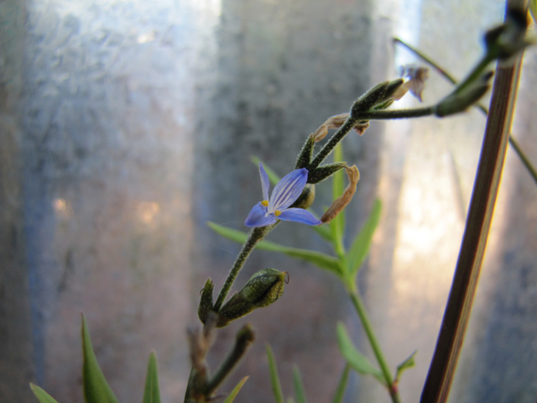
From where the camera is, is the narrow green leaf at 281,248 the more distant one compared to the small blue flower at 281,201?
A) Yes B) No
A) Yes

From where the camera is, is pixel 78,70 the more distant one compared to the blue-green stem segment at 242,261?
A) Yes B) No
A) Yes

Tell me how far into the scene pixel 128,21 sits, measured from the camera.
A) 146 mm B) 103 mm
B) 103 mm

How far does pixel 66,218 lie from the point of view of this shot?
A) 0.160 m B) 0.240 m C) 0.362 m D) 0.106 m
D) 0.106 m

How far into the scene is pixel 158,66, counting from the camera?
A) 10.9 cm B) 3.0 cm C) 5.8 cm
A) 10.9 cm

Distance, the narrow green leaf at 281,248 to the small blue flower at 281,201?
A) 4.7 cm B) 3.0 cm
B) 3.0 cm

